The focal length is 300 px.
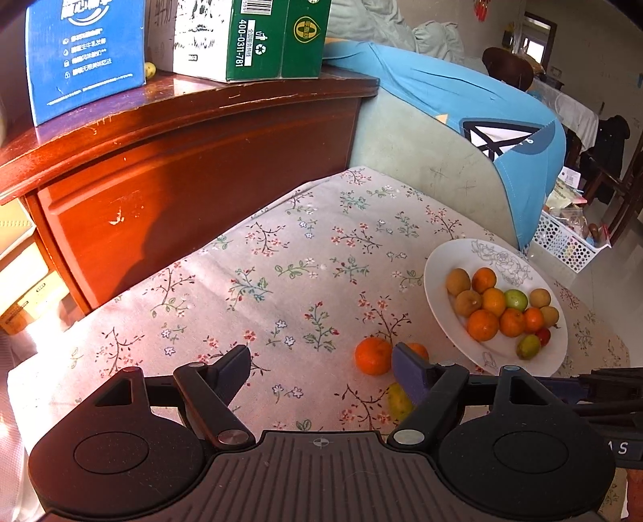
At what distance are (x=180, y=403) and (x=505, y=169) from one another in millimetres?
432

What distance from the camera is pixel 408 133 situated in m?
0.408

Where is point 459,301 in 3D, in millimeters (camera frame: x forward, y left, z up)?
(277, -137, -24)

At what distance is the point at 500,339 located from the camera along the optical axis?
0.267 m

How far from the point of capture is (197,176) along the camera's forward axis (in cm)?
27.1

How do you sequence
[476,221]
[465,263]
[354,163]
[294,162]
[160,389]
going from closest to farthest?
[160,389] → [465,263] → [294,162] → [476,221] → [354,163]

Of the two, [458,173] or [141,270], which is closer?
[141,270]

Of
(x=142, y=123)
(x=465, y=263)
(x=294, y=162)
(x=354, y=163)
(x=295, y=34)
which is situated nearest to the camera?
(x=142, y=123)

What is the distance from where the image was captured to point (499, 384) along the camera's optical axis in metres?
0.077

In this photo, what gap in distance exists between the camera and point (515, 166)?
32.5 centimetres

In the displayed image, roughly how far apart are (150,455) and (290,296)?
24.1 cm

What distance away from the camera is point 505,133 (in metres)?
0.312

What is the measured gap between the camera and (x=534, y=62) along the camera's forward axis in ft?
4.524

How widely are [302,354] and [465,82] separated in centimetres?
39.8

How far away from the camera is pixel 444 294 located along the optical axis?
0.977 ft

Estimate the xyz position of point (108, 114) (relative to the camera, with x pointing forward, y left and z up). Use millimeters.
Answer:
(156, 159, 121)

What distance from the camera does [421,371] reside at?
0.110m

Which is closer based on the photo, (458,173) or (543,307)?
(543,307)

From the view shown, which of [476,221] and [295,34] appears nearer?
[295,34]

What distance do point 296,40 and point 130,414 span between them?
31.8 cm

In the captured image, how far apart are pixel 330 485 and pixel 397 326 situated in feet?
0.793

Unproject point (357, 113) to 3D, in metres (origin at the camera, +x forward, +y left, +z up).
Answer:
(0.426, -0.056, 0.262)

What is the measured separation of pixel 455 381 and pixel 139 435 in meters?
0.093
